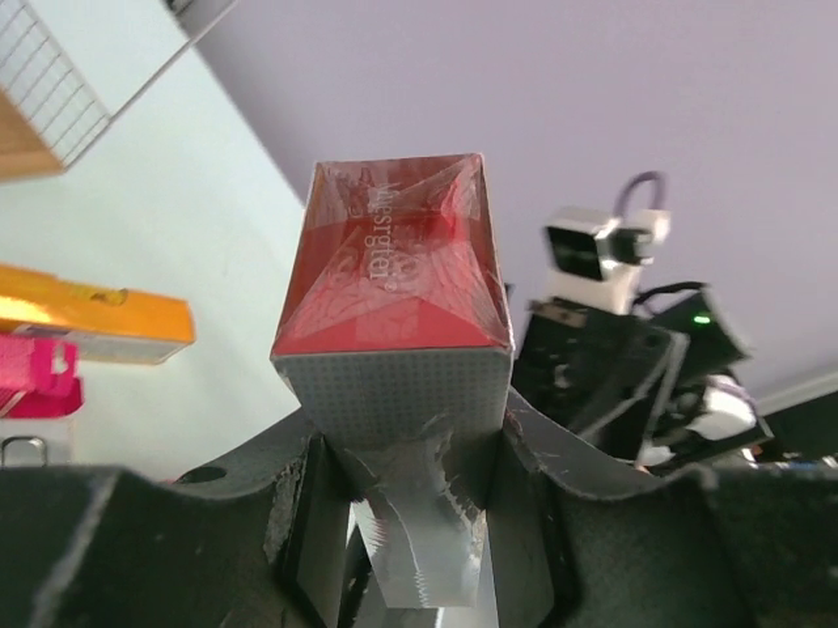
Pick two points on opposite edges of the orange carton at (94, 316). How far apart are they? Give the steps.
Real size ≈ 5.4 cm
Edge pixels: (86, 357), (100, 286)
Size in the image = √((100 − 86)² + (357 − 286)²) = 72 px
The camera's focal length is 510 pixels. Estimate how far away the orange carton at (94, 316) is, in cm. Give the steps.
Distance from the camera = focal length × real size / size in the image = 510 × 5.4 / 72 = 38.2 cm
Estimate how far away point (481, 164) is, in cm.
11.0
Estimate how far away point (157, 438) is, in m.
0.40
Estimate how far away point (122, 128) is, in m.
0.53
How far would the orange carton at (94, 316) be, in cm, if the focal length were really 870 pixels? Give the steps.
Distance from the camera = focal length × real size / size in the image = 870 × 5.4 / 72 = 65.2 cm
